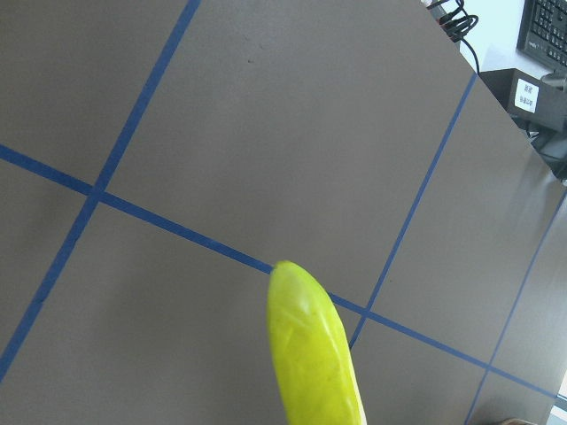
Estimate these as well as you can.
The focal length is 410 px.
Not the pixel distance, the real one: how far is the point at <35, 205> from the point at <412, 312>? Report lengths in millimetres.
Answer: The distance is about 535 millimeters.
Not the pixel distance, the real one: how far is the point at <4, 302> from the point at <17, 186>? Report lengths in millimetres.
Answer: The distance is about 98 millimeters.
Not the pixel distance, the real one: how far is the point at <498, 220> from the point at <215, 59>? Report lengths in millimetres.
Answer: The distance is about 584 millimeters.
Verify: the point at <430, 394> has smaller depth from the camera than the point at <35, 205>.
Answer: no
